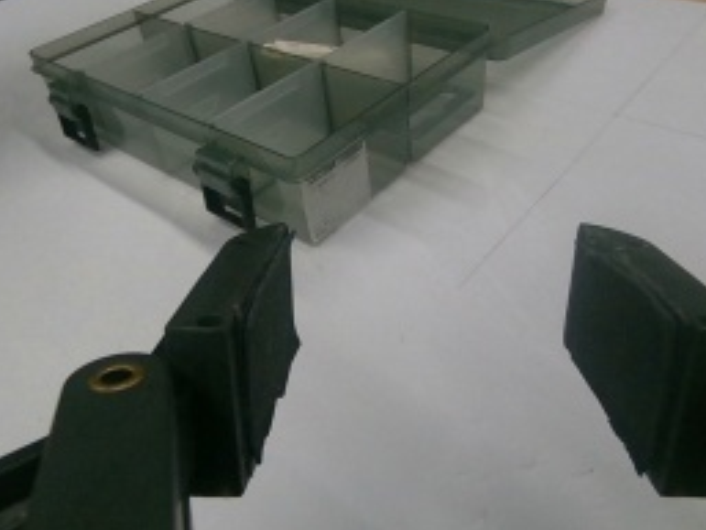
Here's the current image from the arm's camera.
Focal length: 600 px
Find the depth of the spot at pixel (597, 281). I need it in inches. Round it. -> About 3 inches.
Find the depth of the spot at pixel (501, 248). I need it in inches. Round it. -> About 9 inches.
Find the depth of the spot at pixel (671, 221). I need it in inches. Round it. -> About 9 inches.
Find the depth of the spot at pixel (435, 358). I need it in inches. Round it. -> About 7 inches.
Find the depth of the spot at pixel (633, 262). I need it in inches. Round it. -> About 3 inches.
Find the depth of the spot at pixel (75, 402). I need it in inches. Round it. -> About 3 inches.
